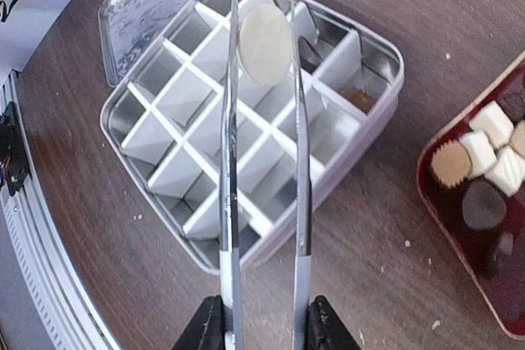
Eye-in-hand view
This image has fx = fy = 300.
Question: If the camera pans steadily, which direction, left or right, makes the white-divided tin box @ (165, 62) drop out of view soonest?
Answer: right

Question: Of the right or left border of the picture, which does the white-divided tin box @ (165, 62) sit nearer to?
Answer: left

